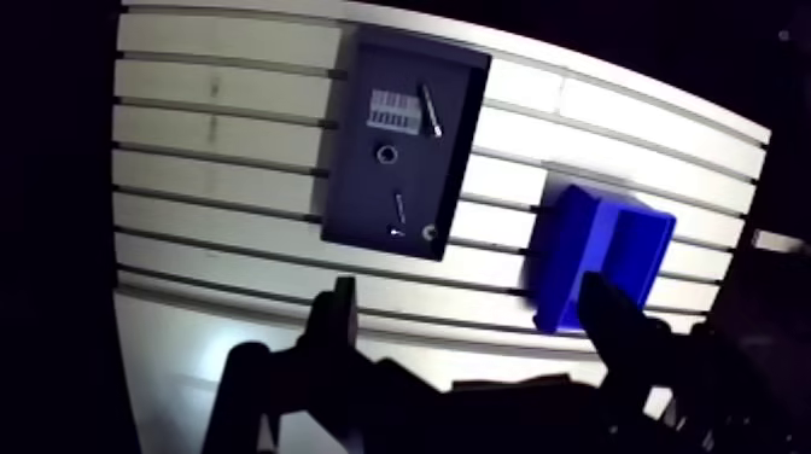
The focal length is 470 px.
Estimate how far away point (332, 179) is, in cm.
43.3
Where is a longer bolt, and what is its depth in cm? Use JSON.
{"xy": [431, 108], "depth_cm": 42.4}
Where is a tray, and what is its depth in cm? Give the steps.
Pixel: (355, 181)
Opposite edges: (336, 130), (467, 157)
Size in the image = sqrt((467 - 336)^2 + (157 - 130)^2) = 134 px
True size: about 12.6 cm
Distance from the camera = focal length * true size / size in the image = 470 * 12.6 / 134 = 44.2 cm
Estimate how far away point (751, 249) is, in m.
1.561
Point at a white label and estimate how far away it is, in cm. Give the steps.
Pixel: (390, 110)
Opposite edges: (369, 106), (422, 117)
Size in the image = sqrt((422 - 369)^2 + (117 - 106)^2) = 54 px
True size: about 5.2 cm
Distance from the camera = focal length * true size / size in the image = 470 * 5.2 / 54 = 45.3 cm
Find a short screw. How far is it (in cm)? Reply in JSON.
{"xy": [398, 208], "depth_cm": 46.5}
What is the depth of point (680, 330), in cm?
54.9
